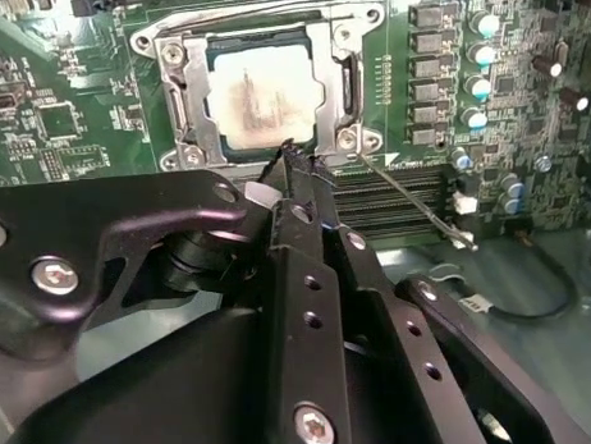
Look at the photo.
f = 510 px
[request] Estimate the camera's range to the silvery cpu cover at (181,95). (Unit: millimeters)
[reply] 210 mm
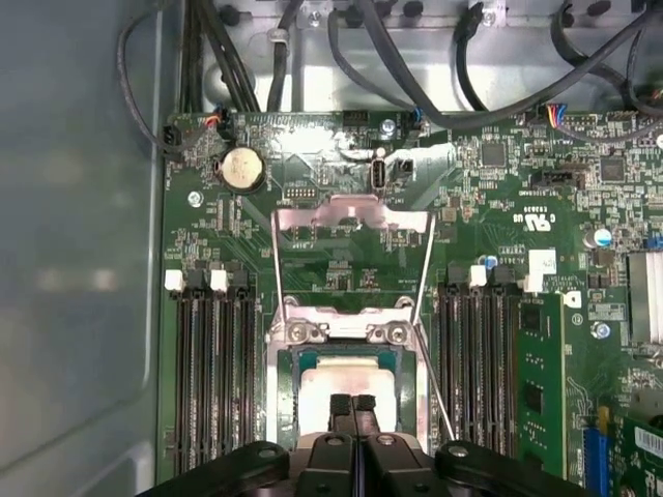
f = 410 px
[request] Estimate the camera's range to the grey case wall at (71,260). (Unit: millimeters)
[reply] 135 mm
